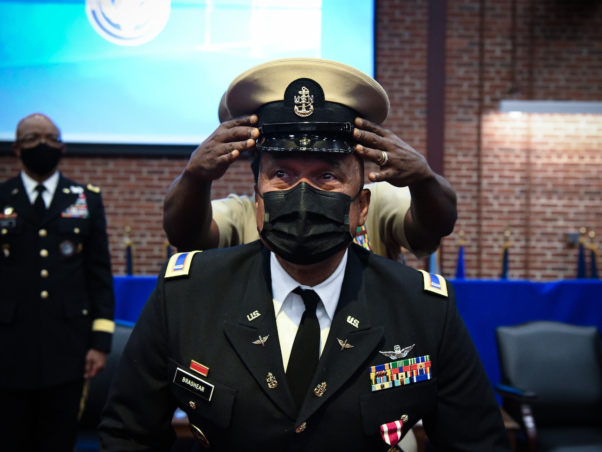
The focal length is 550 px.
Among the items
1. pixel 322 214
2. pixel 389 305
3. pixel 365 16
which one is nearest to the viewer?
pixel 322 214

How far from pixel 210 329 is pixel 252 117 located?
49cm

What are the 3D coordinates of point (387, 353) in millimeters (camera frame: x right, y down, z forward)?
(197, 288, 1252)

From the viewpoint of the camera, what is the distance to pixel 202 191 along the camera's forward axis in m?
1.39

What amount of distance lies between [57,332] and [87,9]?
382cm

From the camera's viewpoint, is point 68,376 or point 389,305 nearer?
point 389,305

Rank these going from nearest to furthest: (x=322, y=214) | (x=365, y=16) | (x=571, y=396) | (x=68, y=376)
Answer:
1. (x=322, y=214)
2. (x=68, y=376)
3. (x=571, y=396)
4. (x=365, y=16)

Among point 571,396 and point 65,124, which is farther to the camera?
point 65,124

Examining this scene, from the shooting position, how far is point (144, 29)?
536cm

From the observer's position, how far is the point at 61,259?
112 inches

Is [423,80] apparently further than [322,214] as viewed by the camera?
Yes

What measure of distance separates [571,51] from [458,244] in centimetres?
262

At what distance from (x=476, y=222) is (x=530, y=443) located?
152 inches

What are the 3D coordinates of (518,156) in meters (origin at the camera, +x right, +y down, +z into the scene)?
(2.54, -0.81, 6.43)

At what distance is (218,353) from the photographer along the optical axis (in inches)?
48.4

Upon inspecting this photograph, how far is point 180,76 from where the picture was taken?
5534mm

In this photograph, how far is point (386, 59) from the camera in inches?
249

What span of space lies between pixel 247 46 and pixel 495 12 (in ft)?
9.85

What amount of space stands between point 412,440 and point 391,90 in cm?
528

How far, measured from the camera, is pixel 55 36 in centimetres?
555

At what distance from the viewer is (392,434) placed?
1.20 m

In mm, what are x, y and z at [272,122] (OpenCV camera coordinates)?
(-62, -224, 1209)

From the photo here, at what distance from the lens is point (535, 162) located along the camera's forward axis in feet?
21.1
